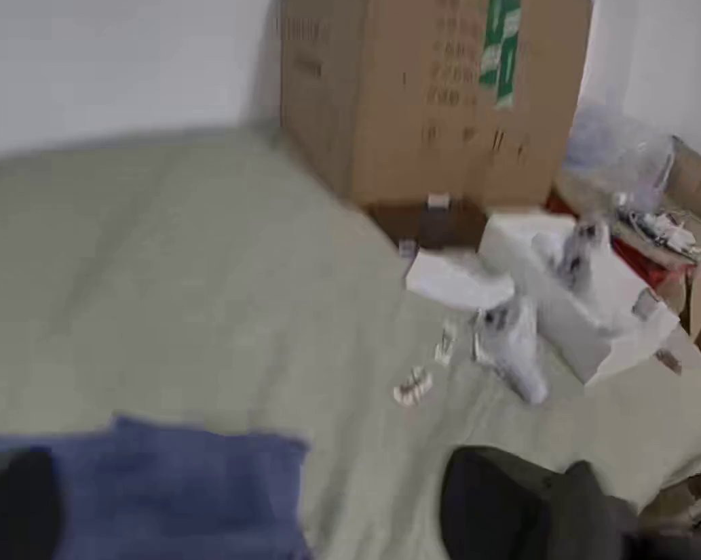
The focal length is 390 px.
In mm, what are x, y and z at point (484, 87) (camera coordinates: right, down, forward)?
(261, -341, 635)

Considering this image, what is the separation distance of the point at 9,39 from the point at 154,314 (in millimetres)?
1029

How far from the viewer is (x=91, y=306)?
1.283 ft

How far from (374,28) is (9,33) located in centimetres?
101.3

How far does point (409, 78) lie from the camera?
58.6 cm

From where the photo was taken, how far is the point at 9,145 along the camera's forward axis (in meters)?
0.801

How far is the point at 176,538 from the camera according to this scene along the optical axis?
21.3cm

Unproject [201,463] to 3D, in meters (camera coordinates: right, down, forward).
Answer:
(-0.111, 0.147, 0.267)

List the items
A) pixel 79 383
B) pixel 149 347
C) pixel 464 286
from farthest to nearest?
1. pixel 464 286
2. pixel 149 347
3. pixel 79 383

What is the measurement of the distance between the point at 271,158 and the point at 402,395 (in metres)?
0.666

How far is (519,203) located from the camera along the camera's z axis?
2.743 ft

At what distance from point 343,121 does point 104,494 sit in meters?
0.650

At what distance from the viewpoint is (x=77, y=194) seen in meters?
0.622

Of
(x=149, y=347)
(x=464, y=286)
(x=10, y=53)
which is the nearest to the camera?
(x=149, y=347)

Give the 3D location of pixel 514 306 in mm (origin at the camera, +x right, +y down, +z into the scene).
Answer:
(201, 30, 449)

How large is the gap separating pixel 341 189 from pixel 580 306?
0.454m

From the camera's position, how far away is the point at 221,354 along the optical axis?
0.376m

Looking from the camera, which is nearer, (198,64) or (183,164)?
(183,164)

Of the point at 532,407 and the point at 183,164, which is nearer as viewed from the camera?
the point at 532,407

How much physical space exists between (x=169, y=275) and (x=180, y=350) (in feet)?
0.455

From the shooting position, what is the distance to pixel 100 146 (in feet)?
2.851

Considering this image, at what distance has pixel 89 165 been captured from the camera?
2.466 feet

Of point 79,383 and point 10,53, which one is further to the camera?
point 10,53
